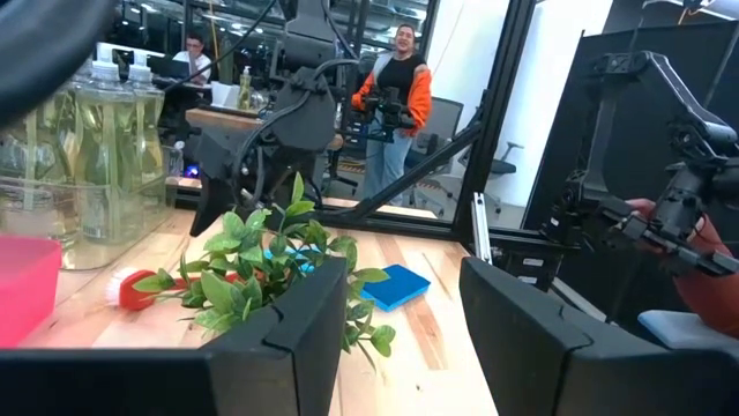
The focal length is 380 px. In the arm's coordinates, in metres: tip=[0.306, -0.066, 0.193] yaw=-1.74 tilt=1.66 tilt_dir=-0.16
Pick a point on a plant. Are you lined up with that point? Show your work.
Plant: pixel (247, 277)
Going straight down, the gripper lands: below the image
Offset right in the image ~ -0.081 m
Offset up in the image ~ 0.118 m
Image right, in the arm's axes = (cos(yaw), sin(yaw)) = (cos(-1.74), sin(-1.74)) = (-0.168, -0.986)
Image up, in the arm's axes = (-sin(yaw), cos(yaw)) = (0.986, -0.168)
Move = offset right * image right + offset up * image up = -0.081 * (-0.168, -0.986) + 0.118 * (0.986, -0.168) = (0.130, 0.060) m
Target = tip + move = (0.306, -0.066) + (0.130, 0.060) = (0.436, -0.006) m
Distance to move = sqrt(0.130**2 + 0.060**2) = 0.143 m
Lined up (within 0.02 m)? 0.143 >= 0.02, so no
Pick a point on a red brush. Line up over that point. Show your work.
Red brush: pixel (124, 298)
Going straight down, the gripper lands: below the image
Offset right in the image ~ -0.234 m
Offset up in the image ~ 0.231 m
Image right, in the arm's axes = (cos(yaw), sin(yaw)) = (cos(-1.74), sin(-1.74)) = (-0.168, -0.986)
Image up, in the arm's axes = (-sin(yaw), cos(yaw)) = (0.986, -0.168)
Move = offset right * image right + offset up * image up = -0.234 * (-0.168, -0.986) + 0.231 * (0.986, -0.168) = (0.267, 0.192) m
Target = tip + move = (0.306, -0.066) + (0.267, 0.192) = (0.573, 0.126) m
Distance to move = sqrt(0.267**2 + 0.192**2) = 0.329 m
Lined up already (within 0.02 m)? 0.329 >= 0.02, so no
